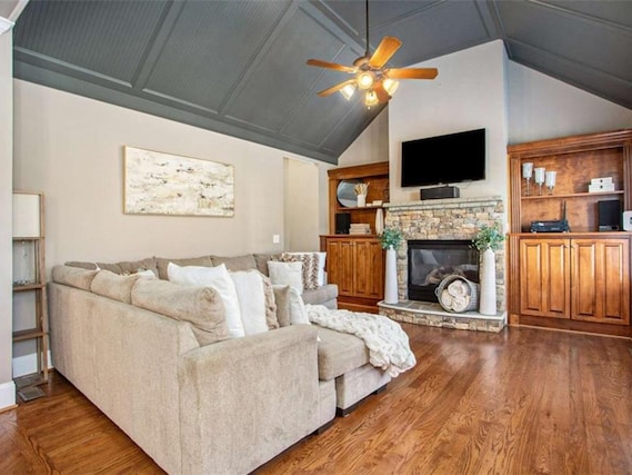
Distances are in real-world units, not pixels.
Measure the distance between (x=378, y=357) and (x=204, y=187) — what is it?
10.5 ft

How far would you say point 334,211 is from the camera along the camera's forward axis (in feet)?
22.1

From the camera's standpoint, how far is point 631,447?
2.01 m

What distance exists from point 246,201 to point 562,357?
4.20 meters

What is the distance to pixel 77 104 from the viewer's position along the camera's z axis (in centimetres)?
353

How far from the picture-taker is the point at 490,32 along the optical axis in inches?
182

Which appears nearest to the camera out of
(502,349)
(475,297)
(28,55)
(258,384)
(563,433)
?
(258,384)

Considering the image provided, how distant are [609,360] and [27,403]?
16.1 ft

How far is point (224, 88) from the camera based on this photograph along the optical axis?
448 cm

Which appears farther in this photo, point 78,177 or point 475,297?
point 475,297

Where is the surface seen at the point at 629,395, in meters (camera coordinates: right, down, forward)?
(2.30, 1.16, 2.65)

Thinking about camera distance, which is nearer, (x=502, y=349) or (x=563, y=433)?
(x=563, y=433)

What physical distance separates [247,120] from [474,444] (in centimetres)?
455

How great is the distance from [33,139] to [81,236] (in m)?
0.95

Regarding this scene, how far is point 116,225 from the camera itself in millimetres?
3814

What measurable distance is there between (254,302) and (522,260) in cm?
393

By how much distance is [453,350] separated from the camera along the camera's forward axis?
374 centimetres

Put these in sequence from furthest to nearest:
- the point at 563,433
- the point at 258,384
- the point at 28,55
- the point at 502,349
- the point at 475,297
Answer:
the point at 475,297, the point at 502,349, the point at 28,55, the point at 563,433, the point at 258,384

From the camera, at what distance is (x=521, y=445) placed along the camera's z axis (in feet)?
6.73

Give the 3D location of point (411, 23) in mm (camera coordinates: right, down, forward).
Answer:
(1177, -2628, 4440)

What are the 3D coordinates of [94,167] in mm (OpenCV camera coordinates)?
(-2240, -709, 3656)

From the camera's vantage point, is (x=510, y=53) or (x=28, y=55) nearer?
(x=28, y=55)

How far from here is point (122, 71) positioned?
3691mm
